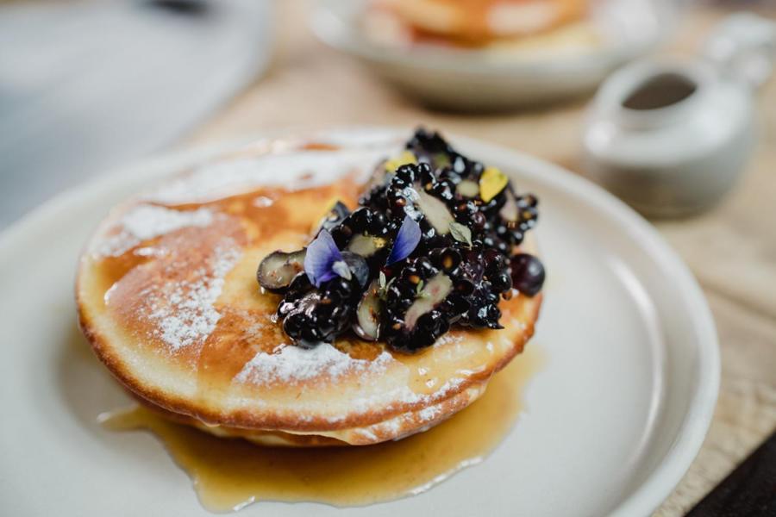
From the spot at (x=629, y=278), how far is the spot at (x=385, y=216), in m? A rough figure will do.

approx. 0.11 meters

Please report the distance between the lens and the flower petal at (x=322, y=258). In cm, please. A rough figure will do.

approx. 33 centimeters

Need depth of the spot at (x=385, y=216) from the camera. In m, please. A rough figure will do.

approx. 0.34 meters

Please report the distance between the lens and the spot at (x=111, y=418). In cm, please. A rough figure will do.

approx. 36 centimeters

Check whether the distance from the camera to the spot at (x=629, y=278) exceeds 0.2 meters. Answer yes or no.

yes

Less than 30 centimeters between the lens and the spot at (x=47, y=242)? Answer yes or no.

no

